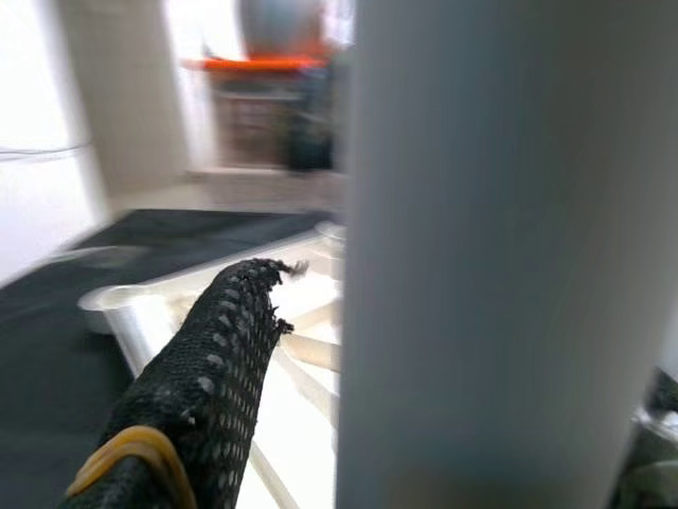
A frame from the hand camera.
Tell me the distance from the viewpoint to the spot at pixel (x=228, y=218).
0.802 m.

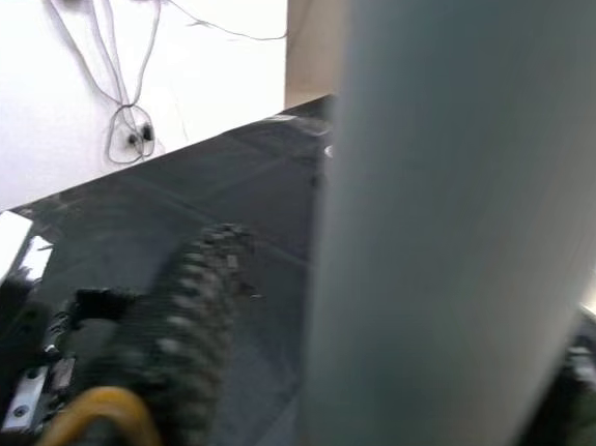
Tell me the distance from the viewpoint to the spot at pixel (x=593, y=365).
0.064 m.

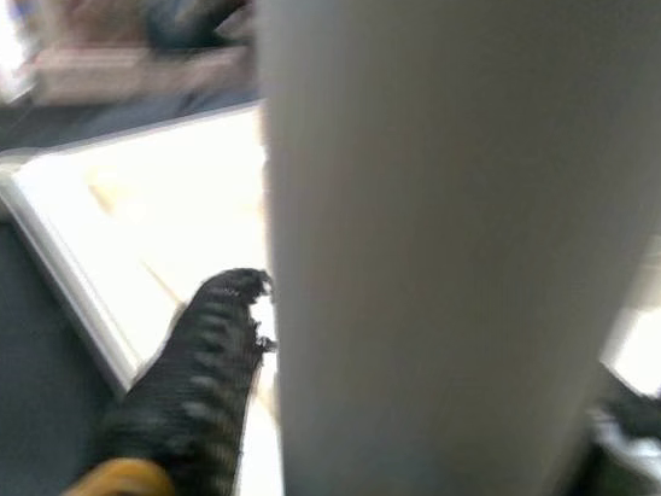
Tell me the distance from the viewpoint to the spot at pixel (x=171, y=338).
0.074 m.

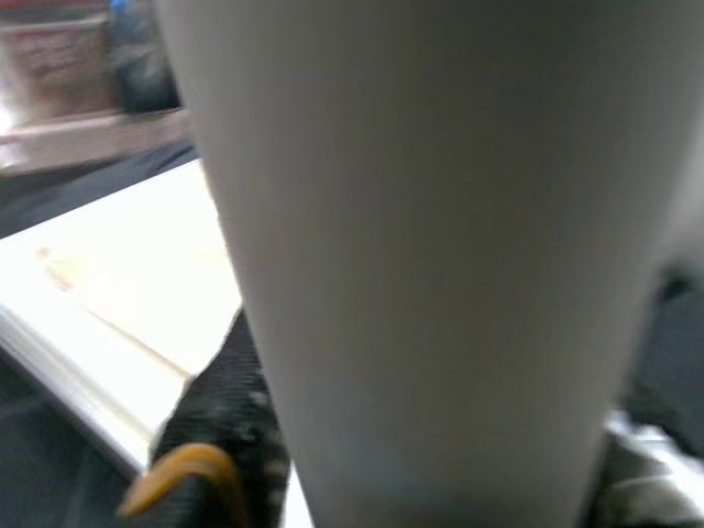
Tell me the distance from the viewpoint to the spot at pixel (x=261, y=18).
0.042 m.

